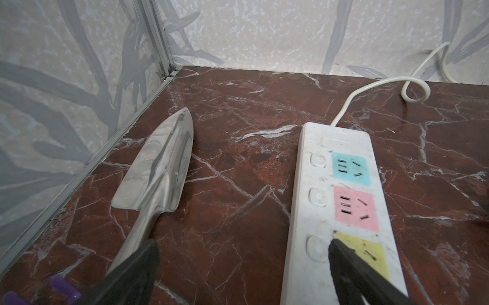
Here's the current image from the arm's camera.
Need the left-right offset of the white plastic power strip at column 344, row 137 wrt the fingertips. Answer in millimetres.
I need to move sideways to line up with the white plastic power strip at column 344, row 137, and the move is 122 millimetres right.
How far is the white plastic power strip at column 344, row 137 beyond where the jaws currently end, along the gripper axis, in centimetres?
The gripper's remaining advance to be level with the white plastic power strip at column 344, row 137 is 13.0 centimetres.
